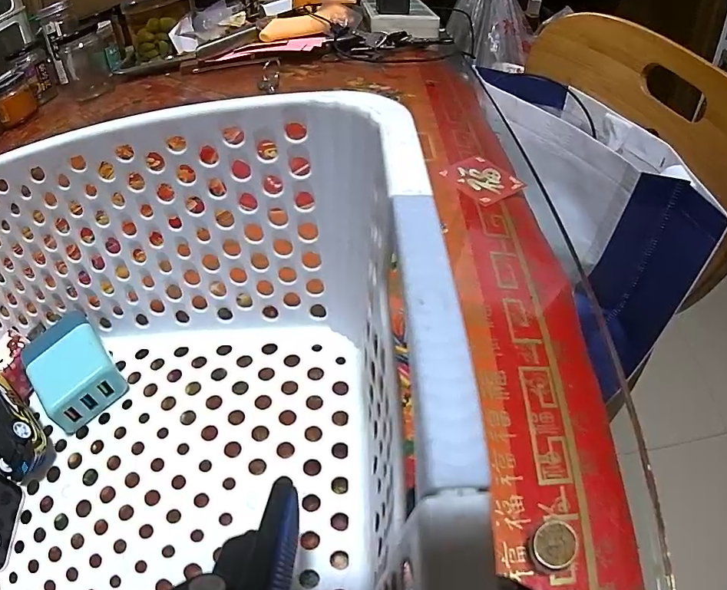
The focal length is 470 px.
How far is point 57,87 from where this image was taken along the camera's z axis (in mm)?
588

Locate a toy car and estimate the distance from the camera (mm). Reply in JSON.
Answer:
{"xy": [0, 416], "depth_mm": 165}

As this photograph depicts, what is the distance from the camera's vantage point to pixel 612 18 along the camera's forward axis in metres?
0.492

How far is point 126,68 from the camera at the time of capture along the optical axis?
1.848ft

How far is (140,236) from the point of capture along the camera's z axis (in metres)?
0.197

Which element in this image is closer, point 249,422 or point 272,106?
point 272,106

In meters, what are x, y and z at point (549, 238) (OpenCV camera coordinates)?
(0.126, -0.042, 0.305)

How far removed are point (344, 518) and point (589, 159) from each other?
42.7 cm

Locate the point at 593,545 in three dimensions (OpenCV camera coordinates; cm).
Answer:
(10.3, 10.5, 16.8)

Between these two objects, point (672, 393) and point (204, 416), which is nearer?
point (204, 416)

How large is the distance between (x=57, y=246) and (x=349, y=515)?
186 millimetres

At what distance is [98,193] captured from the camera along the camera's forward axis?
18.3cm

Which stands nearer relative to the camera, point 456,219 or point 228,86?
point 456,219

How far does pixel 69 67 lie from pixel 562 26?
0.672 metres

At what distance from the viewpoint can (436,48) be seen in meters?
0.582

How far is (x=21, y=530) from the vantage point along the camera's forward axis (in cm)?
15.7

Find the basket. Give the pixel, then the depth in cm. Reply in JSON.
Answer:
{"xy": [441, 340], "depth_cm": 8.2}

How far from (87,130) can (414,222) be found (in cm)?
15.2

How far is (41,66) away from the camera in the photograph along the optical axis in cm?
53.6
